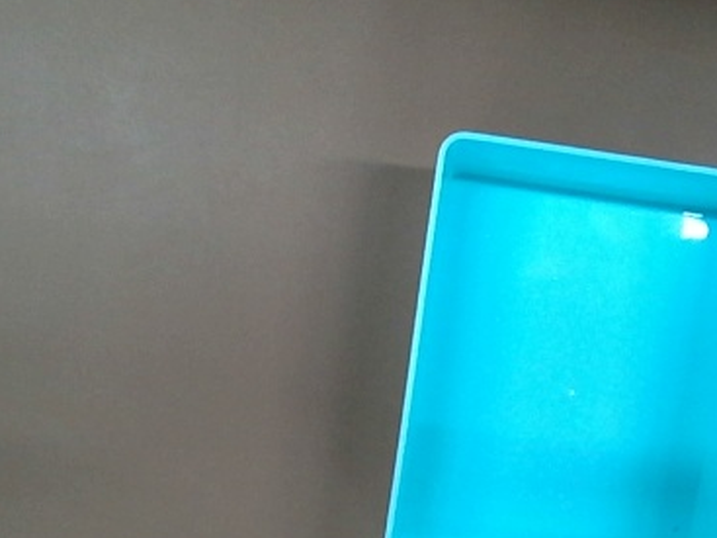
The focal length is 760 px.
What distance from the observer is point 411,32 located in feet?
1.823

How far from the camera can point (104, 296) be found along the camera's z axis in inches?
22.54

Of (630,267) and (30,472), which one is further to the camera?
(30,472)

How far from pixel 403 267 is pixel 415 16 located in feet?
0.582

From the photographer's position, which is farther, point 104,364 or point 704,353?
point 104,364

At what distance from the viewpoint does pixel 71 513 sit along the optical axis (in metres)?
0.574

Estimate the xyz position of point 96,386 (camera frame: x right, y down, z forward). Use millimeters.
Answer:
(-193, 88, 573)

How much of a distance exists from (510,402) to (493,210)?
14.1 centimetres

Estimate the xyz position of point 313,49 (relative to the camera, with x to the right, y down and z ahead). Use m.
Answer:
(-0.030, -0.154, 0.561)

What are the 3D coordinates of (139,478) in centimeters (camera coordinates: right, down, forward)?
(-16.4, 15.8, 57.0)

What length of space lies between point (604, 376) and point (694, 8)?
0.271 m

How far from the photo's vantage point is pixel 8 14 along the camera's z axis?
57.8 centimetres

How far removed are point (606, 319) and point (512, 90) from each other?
0.179 meters

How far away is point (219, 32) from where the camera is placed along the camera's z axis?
1.859ft

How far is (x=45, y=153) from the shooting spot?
1.890 feet

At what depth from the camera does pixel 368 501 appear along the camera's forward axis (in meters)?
0.556

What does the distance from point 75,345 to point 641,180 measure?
1.371 ft

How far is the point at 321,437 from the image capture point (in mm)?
559

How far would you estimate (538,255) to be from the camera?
1.793 ft

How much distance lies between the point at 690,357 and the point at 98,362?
43.8cm
